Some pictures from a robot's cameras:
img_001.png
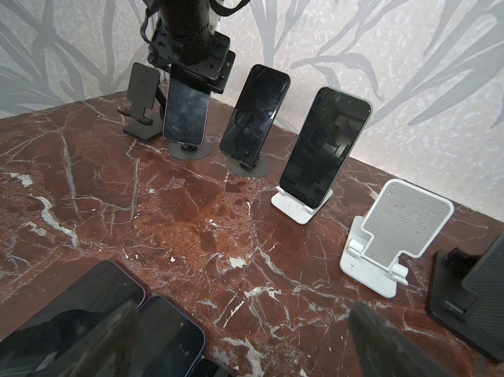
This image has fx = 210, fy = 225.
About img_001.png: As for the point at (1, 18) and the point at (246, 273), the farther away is the point at (1, 18).
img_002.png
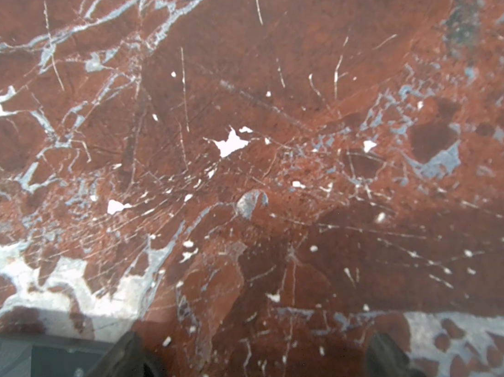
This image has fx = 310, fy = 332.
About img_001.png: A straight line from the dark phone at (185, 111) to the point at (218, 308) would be 11.4 inches long.
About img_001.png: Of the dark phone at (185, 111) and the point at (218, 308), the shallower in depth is the point at (218, 308).
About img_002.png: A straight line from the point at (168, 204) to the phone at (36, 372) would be 2.6 inches long.
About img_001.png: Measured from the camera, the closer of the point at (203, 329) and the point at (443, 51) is the point at (203, 329).
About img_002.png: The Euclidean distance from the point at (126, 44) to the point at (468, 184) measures 5.7 inches.
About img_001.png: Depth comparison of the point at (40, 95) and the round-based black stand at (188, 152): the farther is the point at (40, 95).
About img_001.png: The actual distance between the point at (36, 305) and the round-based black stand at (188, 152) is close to 11.4 inches.
